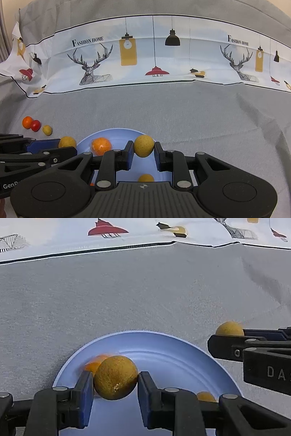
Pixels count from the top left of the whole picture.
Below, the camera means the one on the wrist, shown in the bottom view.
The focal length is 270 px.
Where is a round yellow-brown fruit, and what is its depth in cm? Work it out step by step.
Location: (116, 377)
Opposite edges: (116, 355), (116, 400)
Apparent size = 400 − 355 = 45 px
Actual size ≈ 2.7 cm
Distance = focal length × actual size ÷ apparent size = 270 × 2.7 ÷ 45 = 16.2 cm
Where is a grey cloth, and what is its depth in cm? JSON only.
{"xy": [52, 306], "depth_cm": 32.8}
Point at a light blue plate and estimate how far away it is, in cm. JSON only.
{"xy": [200, 357], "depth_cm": 29.3}
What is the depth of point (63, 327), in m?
0.310
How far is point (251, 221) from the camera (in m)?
0.728
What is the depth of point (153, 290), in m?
0.392
